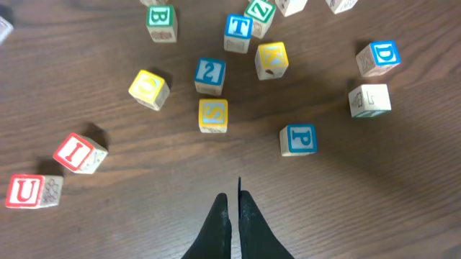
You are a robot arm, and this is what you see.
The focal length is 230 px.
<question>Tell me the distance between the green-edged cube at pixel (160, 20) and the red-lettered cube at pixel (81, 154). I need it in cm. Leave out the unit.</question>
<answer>16.8</answer>
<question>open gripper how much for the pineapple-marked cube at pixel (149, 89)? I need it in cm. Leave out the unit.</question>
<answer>4.0</answer>
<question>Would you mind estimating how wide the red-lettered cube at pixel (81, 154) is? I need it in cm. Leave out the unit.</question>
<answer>4.1</answer>
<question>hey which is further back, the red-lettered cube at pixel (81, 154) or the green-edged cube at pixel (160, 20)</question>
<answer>green-edged cube</answer>
